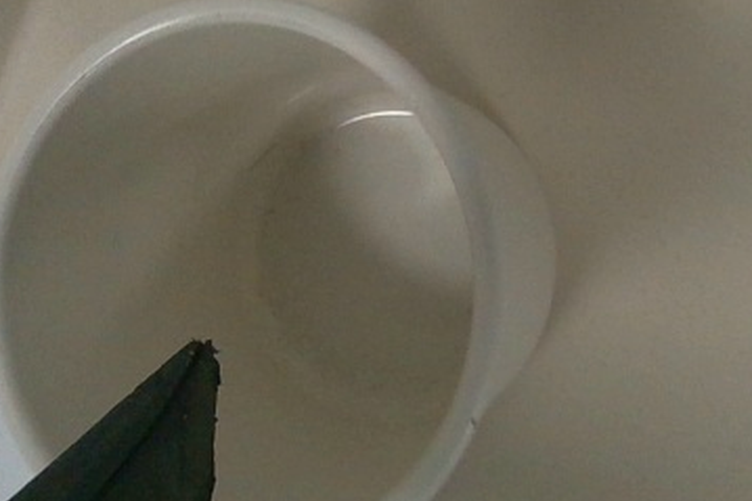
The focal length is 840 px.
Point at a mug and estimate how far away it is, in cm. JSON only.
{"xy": [241, 179], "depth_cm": 21.2}
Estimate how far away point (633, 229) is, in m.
0.199
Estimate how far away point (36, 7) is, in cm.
24.6
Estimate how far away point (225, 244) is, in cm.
21.1
